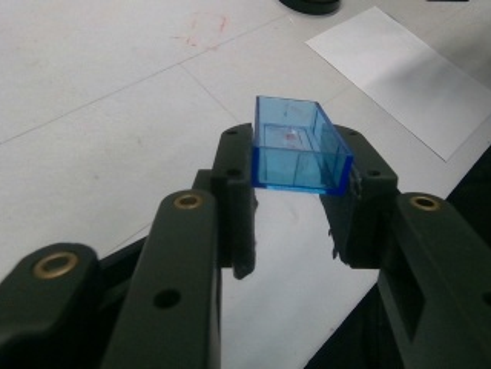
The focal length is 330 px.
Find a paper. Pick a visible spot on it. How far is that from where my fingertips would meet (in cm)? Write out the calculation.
Where the fingertips would meet: at (280, 170), depth: about 10.8 cm
Paper: at (438, 102), depth: about 27.5 cm
Ahead = object depth - fingertip depth = 27.5 - 10.8 = 16.7 cm
Right of the fingertips: about 13.8 cm
Down from the fingertips: about -6.4 cm
Distance = sqrt(ahead^2 + right^2 + down^2) = sqrt(16.7^2 + 13.8^2 + (-6.4)^2) = 22.6 cm
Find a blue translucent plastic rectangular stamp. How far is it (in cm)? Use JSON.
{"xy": [303, 157], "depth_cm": 9.6}
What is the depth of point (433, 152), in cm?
24.6
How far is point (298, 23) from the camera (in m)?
0.293
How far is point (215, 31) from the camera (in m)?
0.268
